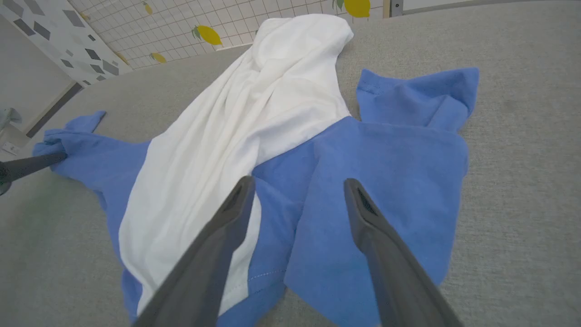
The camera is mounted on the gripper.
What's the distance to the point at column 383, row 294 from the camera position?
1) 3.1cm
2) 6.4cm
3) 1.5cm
2
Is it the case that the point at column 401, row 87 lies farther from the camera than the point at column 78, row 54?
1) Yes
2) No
2
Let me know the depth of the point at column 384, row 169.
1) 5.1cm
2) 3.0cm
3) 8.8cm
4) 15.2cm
4
